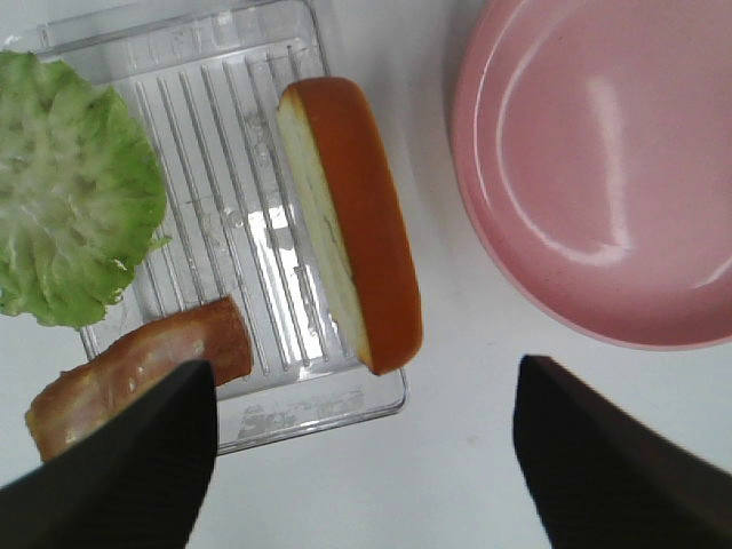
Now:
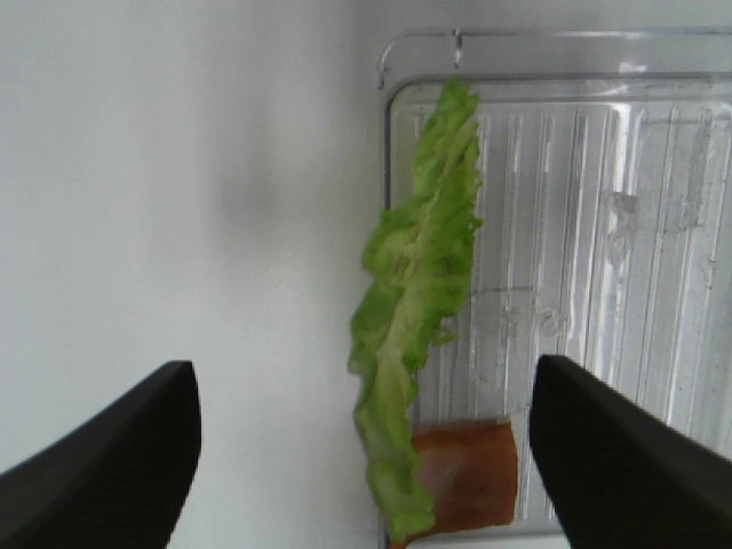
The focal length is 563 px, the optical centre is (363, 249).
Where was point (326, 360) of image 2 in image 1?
hidden
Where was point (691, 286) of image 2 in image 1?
hidden
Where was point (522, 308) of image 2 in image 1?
[210, 210]
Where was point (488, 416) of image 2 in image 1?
[214, 295]
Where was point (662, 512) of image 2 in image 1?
on the gripper
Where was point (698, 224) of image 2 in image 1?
hidden
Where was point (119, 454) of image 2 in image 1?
on the gripper
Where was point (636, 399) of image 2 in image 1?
[316, 261]
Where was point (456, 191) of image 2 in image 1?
[120, 133]
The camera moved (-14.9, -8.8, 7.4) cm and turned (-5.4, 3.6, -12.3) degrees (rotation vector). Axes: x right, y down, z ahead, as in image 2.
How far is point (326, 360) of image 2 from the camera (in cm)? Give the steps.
Match in image 1: hidden, so can't triangulate
Depth ≈ 21.4 cm
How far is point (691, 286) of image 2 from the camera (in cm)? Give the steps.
Match in image 1: hidden, so can't triangulate
Depth ≈ 21.4 cm
